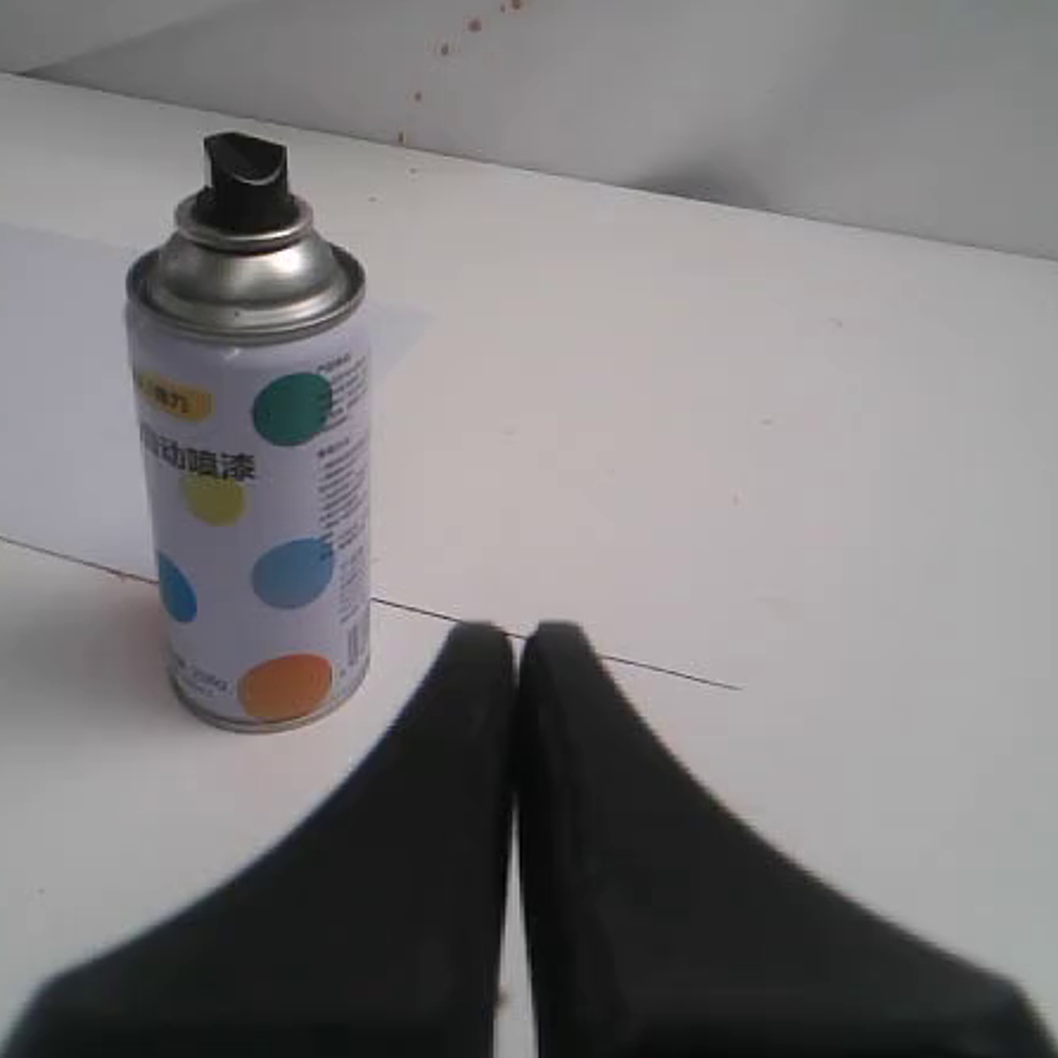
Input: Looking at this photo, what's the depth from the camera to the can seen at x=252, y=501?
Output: 11.6 in
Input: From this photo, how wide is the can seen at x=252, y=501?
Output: 2.3 in
